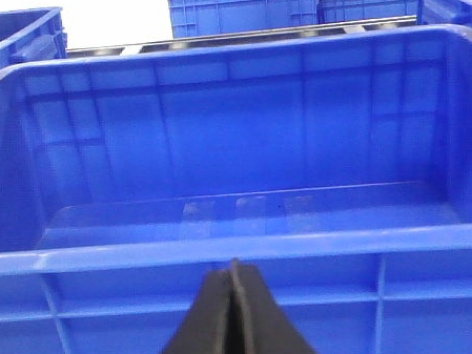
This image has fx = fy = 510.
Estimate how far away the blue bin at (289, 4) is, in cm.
140.4
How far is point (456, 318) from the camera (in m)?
0.22
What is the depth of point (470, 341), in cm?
22.6
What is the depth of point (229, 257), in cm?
20.4
